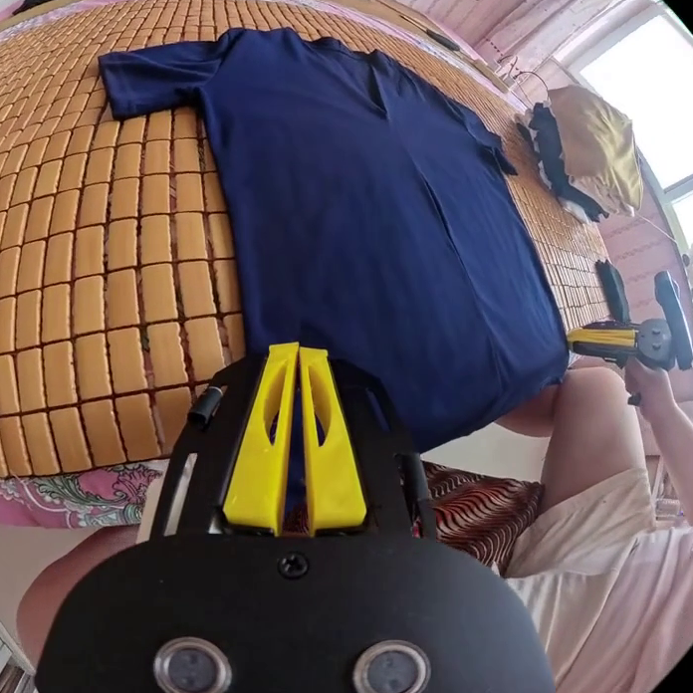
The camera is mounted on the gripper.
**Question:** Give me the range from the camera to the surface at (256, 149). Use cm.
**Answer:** About 21.7 cm

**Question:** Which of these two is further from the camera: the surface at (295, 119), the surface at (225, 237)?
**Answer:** The surface at (295, 119)

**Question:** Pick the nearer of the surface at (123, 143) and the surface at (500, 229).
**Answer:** The surface at (123, 143)

